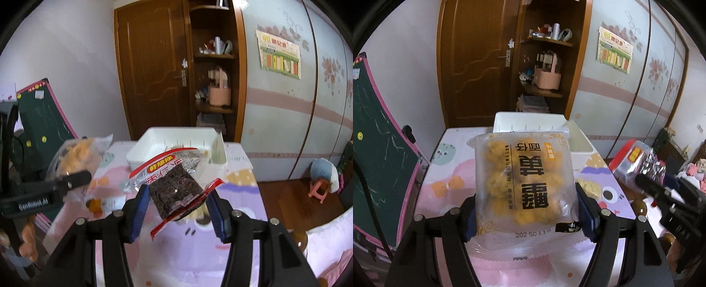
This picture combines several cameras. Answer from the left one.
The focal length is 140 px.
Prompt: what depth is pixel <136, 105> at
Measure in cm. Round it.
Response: 161 centimetres

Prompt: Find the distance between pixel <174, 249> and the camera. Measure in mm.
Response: 248 millimetres

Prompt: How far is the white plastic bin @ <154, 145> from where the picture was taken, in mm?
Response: 631 millimetres

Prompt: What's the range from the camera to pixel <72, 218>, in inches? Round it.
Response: 12 inches

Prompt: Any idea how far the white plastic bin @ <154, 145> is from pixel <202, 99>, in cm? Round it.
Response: 83 centimetres

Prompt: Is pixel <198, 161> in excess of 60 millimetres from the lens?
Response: Yep

